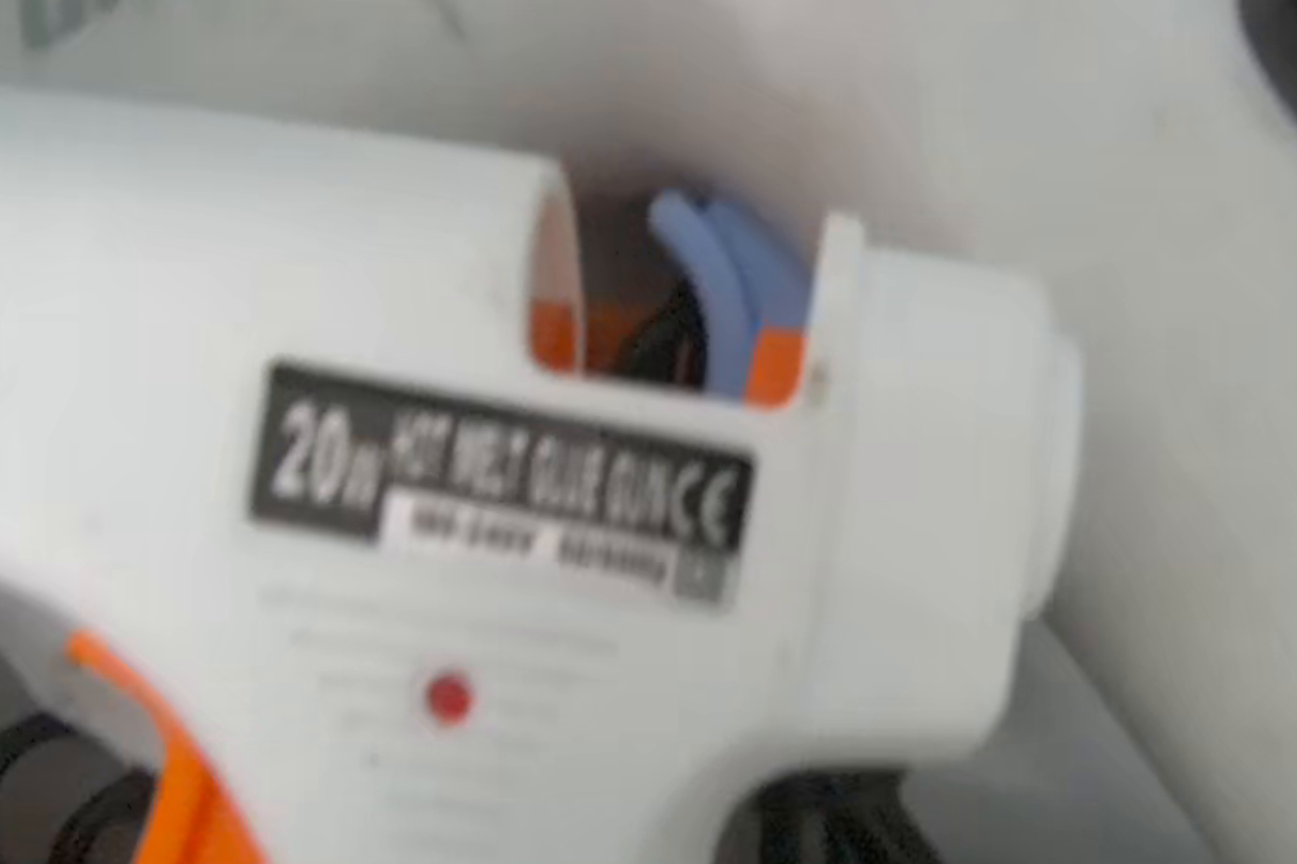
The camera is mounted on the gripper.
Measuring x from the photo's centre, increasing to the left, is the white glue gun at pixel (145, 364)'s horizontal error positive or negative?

positive

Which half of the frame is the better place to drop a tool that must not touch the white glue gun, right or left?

right

